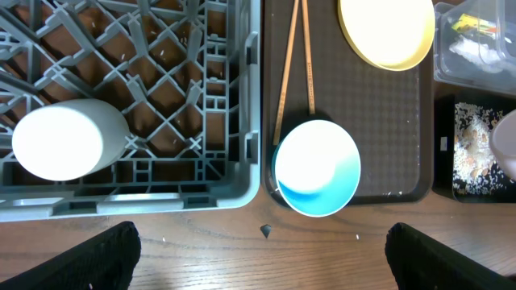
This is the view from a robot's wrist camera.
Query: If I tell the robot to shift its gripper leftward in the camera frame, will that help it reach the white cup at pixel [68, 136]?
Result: yes
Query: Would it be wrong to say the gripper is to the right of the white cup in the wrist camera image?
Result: no
